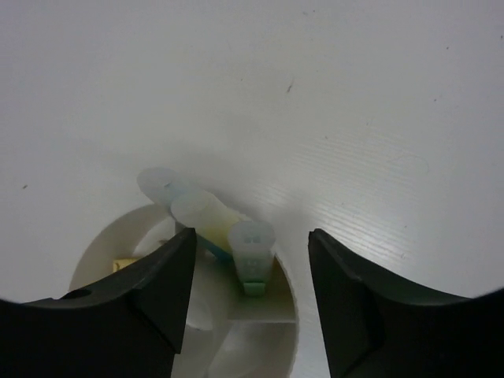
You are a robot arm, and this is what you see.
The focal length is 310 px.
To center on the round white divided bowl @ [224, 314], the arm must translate left.
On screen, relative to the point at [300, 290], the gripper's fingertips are higher.
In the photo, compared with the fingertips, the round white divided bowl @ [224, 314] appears lower.
